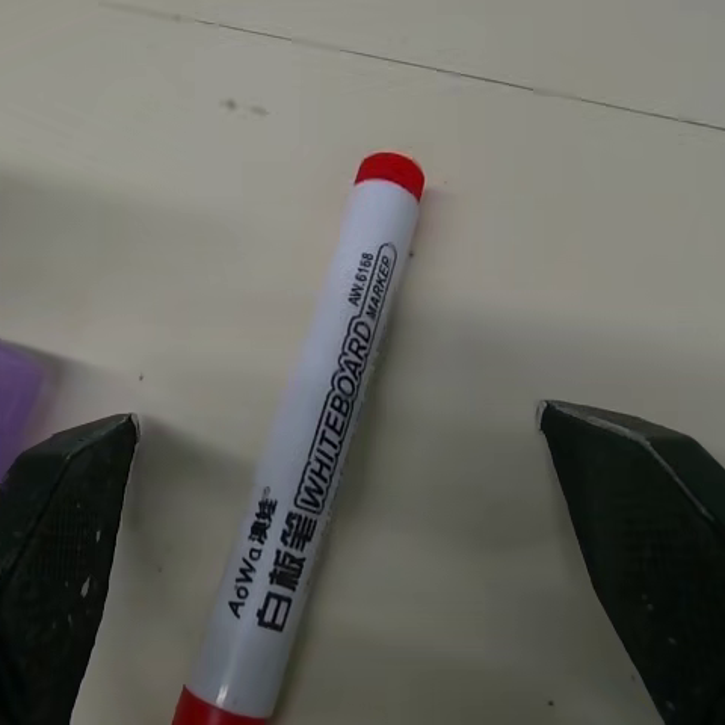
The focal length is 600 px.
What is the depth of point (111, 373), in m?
0.112
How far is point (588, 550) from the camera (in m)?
0.085
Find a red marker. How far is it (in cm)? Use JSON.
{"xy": [313, 452], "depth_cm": 9.6}
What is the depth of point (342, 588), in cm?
9.9
